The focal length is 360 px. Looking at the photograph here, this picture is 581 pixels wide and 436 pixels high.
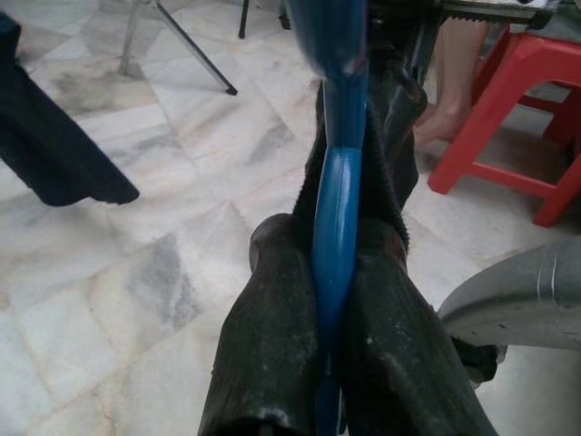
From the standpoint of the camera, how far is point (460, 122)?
0.952 meters

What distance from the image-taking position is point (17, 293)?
2.839 ft

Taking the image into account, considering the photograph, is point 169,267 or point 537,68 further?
point 169,267

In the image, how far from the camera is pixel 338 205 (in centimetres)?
7.4

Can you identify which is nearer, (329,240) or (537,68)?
(329,240)

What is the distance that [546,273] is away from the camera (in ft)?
1.026

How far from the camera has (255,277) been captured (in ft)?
0.238

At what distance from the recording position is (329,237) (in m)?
0.073

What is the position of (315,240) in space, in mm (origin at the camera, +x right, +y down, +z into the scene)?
(5, 4, 75)

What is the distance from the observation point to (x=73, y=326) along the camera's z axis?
0.825 metres

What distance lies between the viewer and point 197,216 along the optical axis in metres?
0.971

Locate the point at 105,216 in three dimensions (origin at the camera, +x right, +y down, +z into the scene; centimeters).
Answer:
(-49.9, -1.6, 97.1)

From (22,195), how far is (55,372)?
522mm

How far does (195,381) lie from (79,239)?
19.07 inches

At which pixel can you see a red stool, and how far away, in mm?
(491, 107), 794 mm

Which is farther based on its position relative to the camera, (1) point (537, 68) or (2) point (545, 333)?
(1) point (537, 68)

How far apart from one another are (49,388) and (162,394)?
0.239 metres

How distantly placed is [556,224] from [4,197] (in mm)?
1507
